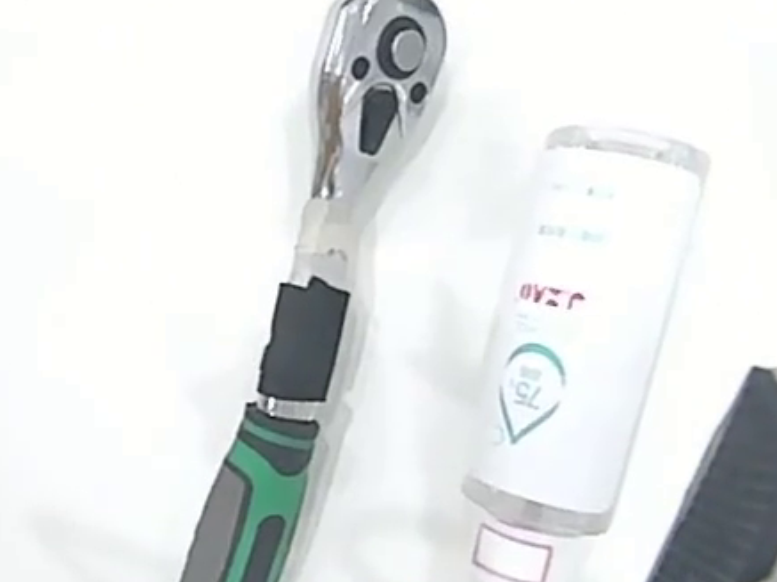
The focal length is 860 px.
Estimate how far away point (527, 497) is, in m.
0.209
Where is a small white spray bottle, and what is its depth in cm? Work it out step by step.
Location: (582, 331)
Opposite edges: (484, 382), (638, 424)
Apparent span = sqrt((638 - 484)**2 + (424 - 382)**2) = 160 px
Physical span ~ 3.9 cm
Depth = focal length * physical span / apparent span = 860 * 3.9 / 160 = 21.0 cm
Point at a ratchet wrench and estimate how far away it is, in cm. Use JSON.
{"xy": [317, 331], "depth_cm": 23.6}
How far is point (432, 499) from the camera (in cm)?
25.0
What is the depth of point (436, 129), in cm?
24.2
